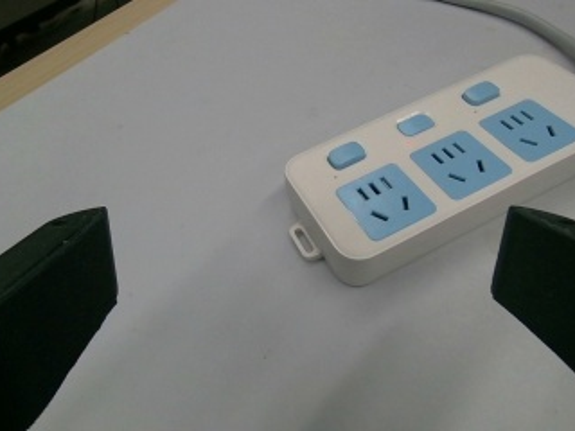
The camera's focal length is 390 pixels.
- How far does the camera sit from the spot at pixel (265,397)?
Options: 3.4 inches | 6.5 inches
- 6.5 inches
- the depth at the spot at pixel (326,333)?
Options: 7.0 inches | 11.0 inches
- 7.0 inches
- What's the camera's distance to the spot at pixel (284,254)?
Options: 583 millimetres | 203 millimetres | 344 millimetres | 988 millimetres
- 203 millimetres
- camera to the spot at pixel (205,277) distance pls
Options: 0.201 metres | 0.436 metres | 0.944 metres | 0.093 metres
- 0.201 metres
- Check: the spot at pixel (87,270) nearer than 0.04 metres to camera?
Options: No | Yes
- No
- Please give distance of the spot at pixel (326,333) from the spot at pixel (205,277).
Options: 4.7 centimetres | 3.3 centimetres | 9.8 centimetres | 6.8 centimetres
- 6.8 centimetres
